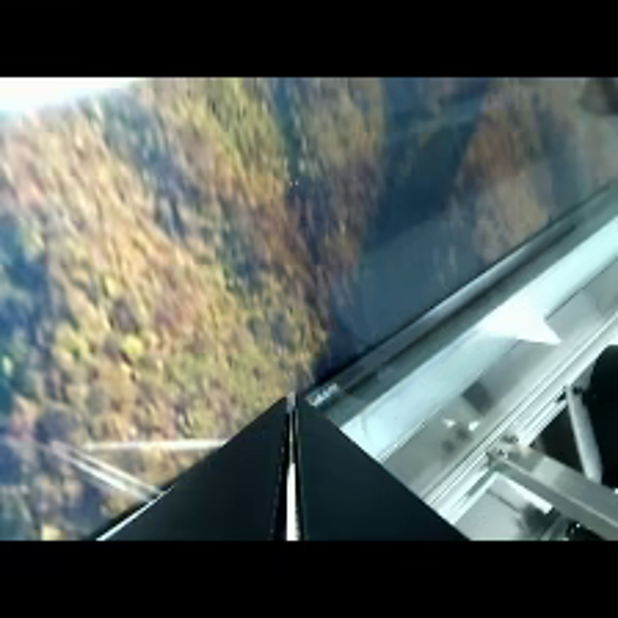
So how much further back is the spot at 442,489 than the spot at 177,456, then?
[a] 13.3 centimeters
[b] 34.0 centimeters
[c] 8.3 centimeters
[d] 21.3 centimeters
[a] 13.3 centimeters
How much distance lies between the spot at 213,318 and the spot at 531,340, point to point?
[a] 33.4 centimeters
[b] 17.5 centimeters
[a] 33.4 centimeters
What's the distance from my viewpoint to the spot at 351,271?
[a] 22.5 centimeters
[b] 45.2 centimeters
[b] 45.2 centimeters
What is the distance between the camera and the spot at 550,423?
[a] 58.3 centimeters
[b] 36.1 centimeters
[a] 58.3 centimeters
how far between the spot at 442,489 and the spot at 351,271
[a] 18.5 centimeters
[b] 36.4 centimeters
[a] 18.5 centimeters
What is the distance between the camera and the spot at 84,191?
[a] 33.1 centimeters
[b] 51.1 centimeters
[a] 33.1 centimeters
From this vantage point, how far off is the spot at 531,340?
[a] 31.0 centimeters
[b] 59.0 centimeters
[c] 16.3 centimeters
[b] 59.0 centimeters
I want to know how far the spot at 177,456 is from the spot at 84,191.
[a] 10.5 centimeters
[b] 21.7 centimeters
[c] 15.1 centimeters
[c] 15.1 centimeters
